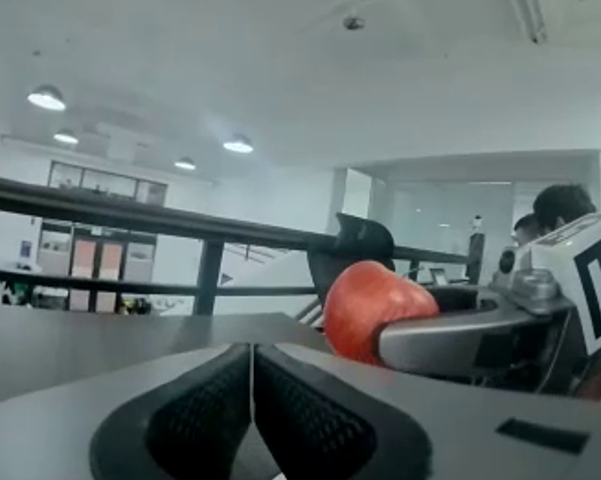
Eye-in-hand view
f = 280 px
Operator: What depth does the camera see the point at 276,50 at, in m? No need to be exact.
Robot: 3.5
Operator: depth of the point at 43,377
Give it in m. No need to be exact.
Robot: 0.3
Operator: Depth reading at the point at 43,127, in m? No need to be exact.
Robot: 4.1
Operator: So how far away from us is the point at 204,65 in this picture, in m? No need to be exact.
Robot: 3.8
